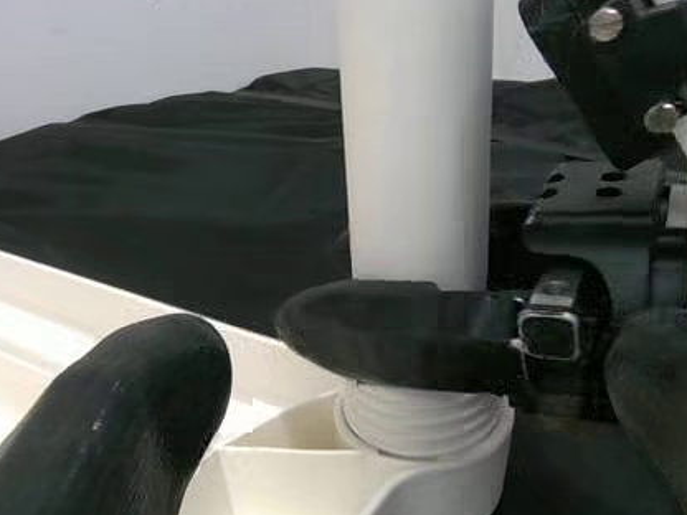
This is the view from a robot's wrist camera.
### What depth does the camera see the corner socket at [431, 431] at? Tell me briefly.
Relative to the camera, the corner socket at [431, 431] sits at a depth of 16.6 cm.

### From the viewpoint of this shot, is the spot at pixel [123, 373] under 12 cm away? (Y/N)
Y

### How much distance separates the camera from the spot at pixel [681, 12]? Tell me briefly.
Measured from the camera, the spot at pixel [681, 12] is 11.5 cm away.

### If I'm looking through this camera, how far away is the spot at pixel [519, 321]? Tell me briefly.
From where the picture was taken, the spot at pixel [519, 321] is about 13.7 cm away.

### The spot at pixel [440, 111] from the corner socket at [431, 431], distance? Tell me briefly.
The spot at pixel [440, 111] and the corner socket at [431, 431] are 7.8 cm apart.

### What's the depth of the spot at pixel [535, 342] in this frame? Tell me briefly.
The camera sees the spot at pixel [535, 342] at a depth of 13.5 cm.

